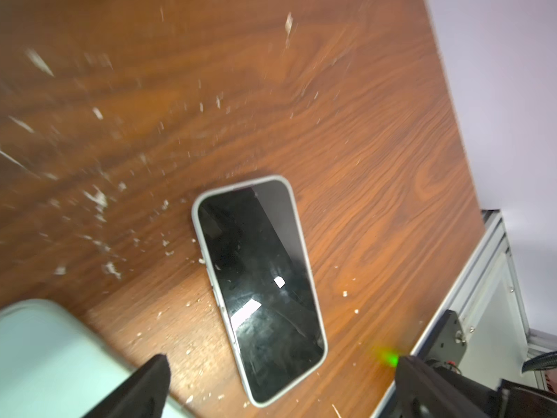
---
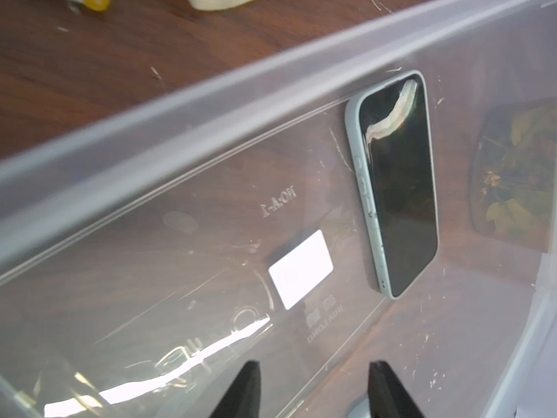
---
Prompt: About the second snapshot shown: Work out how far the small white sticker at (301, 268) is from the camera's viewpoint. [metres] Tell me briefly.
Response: Somewhere near 0.176 m.

